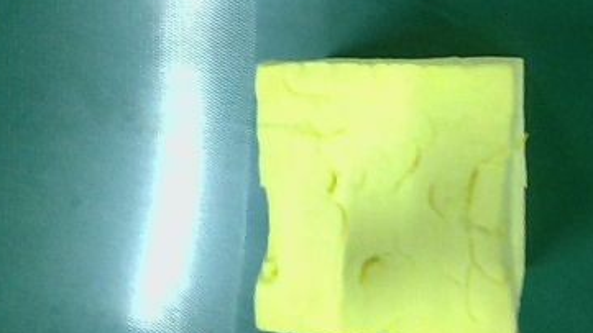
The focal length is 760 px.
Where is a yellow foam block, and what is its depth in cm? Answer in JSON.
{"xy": [393, 159], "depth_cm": 17.9}
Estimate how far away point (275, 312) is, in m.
0.186
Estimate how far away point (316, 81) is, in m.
0.183
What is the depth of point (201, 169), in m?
0.238
